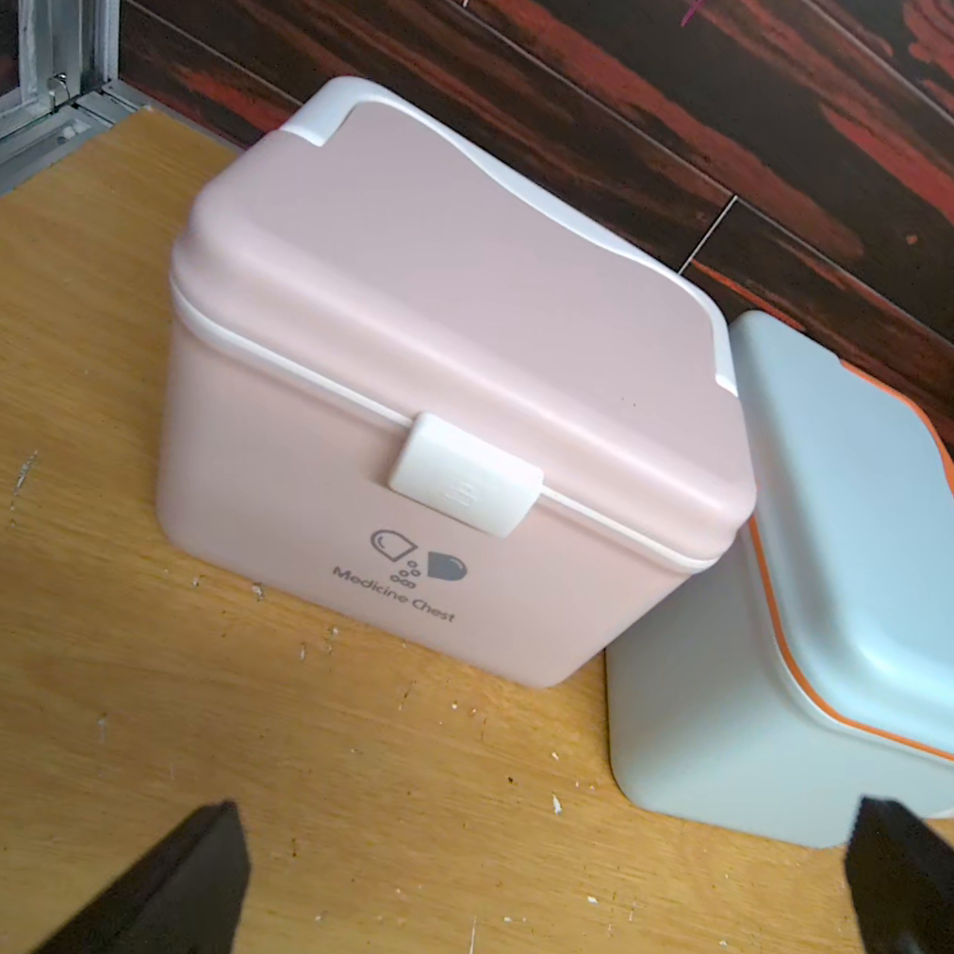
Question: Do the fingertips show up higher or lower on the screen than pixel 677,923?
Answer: In the frame, the fingertips appear higher than pixel 677,923.

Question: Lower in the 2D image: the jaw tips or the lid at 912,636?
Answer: In the 2D image, the jaw tips appear lower than the lid at 912,636.

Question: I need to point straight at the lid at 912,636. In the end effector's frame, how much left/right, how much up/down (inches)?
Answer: You'd move 5.4 in to the right and 2.5 in down.

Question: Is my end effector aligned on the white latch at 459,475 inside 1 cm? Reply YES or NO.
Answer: NO

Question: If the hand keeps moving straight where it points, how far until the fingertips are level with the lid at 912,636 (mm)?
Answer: 119 mm forward.

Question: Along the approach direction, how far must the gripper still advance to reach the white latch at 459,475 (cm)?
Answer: Still 12.6 cm.

